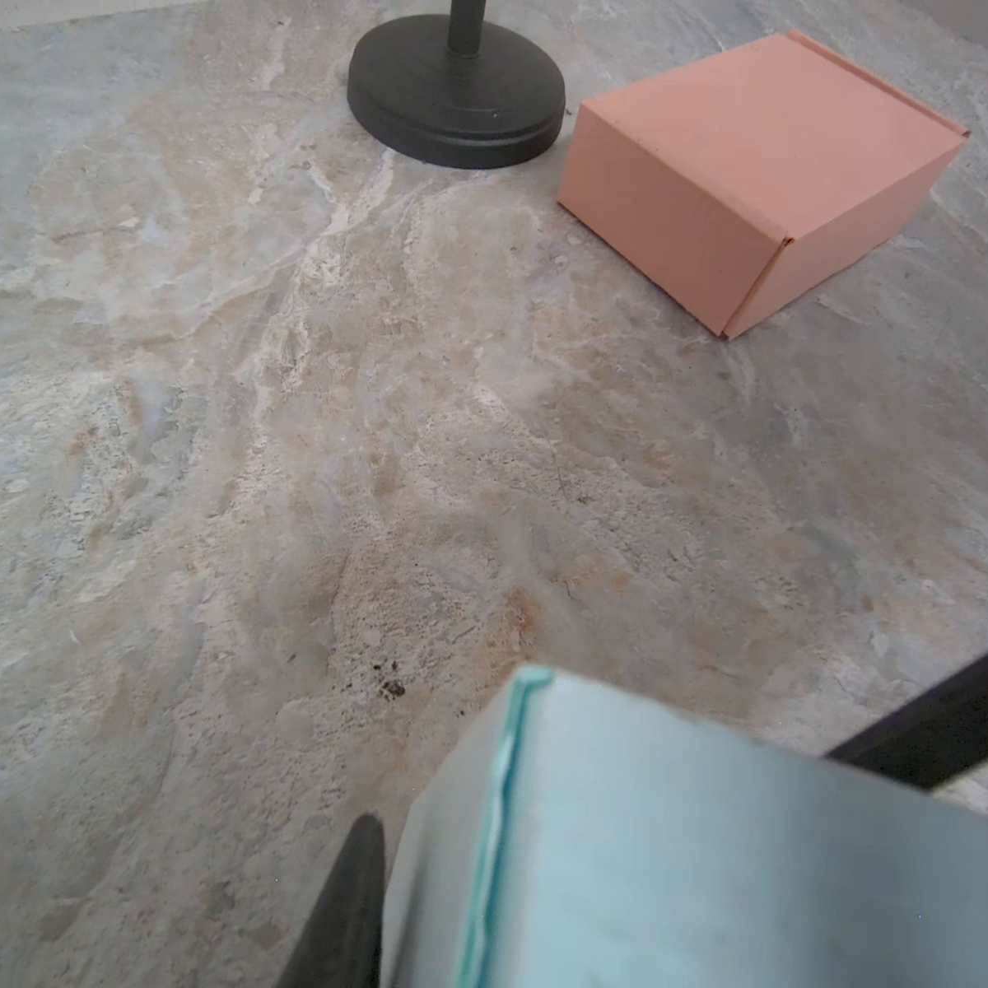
How far is the orange box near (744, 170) beyond where the jaws currently end, along the gripper axis? Answer: About 18.8 centimeters.
teleop check: sideways distance from claw to the orange box? Answer: 13.1 centimeters right.
Is the round-based stand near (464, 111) positioned to the left or right of the gripper in this frame? Answer: Right.
How far to go forward till I'm level with the round-based stand? Answer: About 26.3 centimeters.
